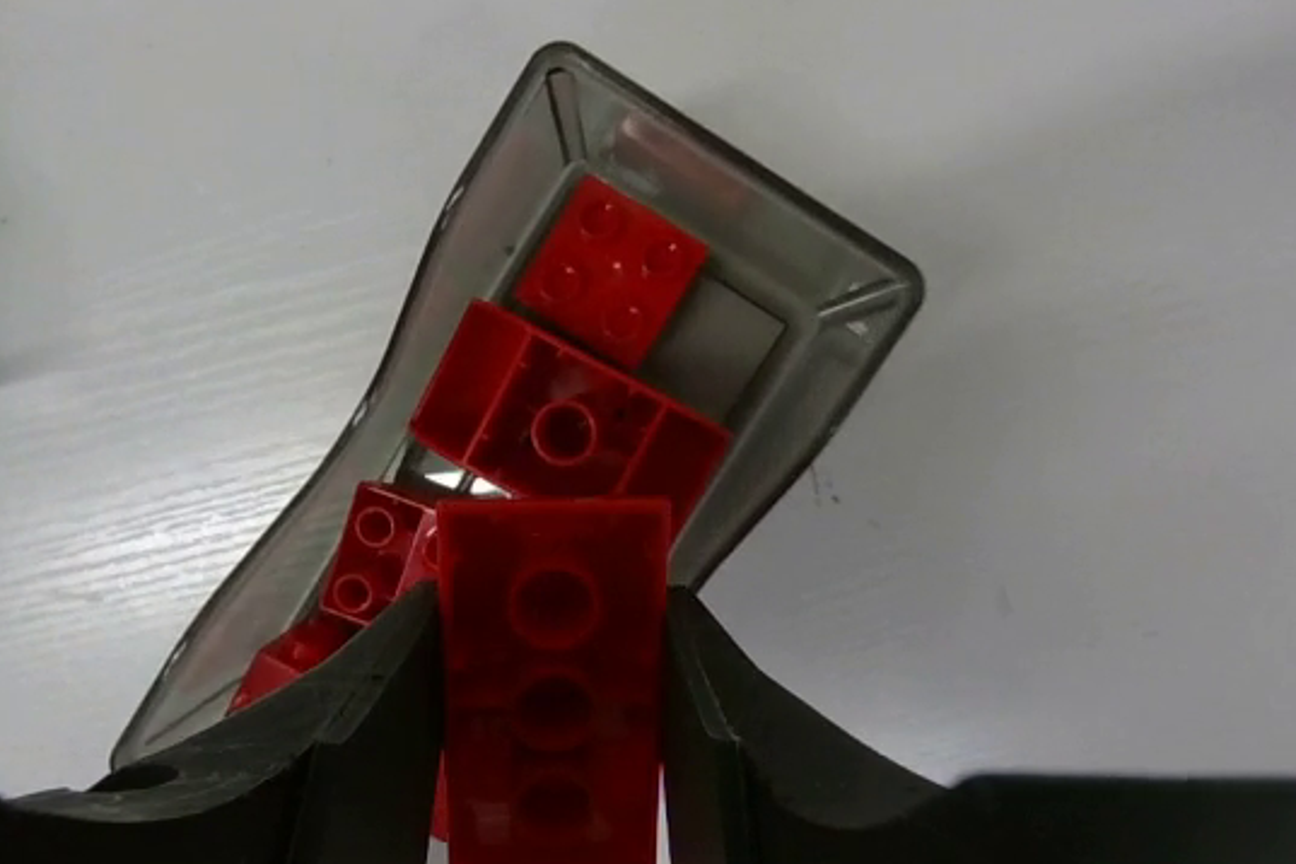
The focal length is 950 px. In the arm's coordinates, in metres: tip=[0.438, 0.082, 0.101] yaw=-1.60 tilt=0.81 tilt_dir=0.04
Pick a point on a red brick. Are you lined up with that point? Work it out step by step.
Red brick: at (551, 737)
Spot straight below the gripper: (553, 609)
Error right in the image ≈ 0.001 m
Error up in the image ≈ -0.015 m
Image right, in the arm's axes = (cos(yaw), sin(yaw)) = (cos(-1.60), sin(-1.60)) = (-0.029, -1.000)
Image up, in the arm's axes = (-sin(yaw), cos(yaw)) = (1.000, -0.029)
Move = error right × image right + error up × image up = 0.001 × (-0.029, -1.000) + (-0.015) × (1.000, -0.029) = (-0.015, -0.001) m
New position = tip + move = (0.438, 0.082) + (-0.015, -0.001) = (0.423, 0.081) m
Distance to move = √((-0.015)² + (-0.001)²) = 0.015 m
Lined up (within 0.02 m)? 0.015 < 0.02, so yes
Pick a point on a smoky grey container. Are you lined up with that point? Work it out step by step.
Smoky grey container: at (860, 302)
Spot straight below the gripper: (553, 609)
Error right in the image ≈ 0.054 m
Error up in the image ≈ 0.052 m
Image right, in the arm's axes = (cos(yaw), sin(yaw)) = (cos(-1.60), sin(-1.60)) = (-0.029, -1.000)
Image up, in the arm's axes = (-sin(yaw), cos(yaw)) = (1.000, -0.029)
Move = error right × image right + error up × image up = 0.054 × (-0.029, -1.000) + 0.052 × (1.000, -0.029) = (0.050, -0.056) m
New position = tip + move = (0.438, 0.082) + (0.050, -0.056) = (0.488, 0.026) m
Distance to move = √(0.050² + (-0.056)²) = 0.075 m
Lined up (within 0.02 m)? 0.075 ≥ 0.02, so no
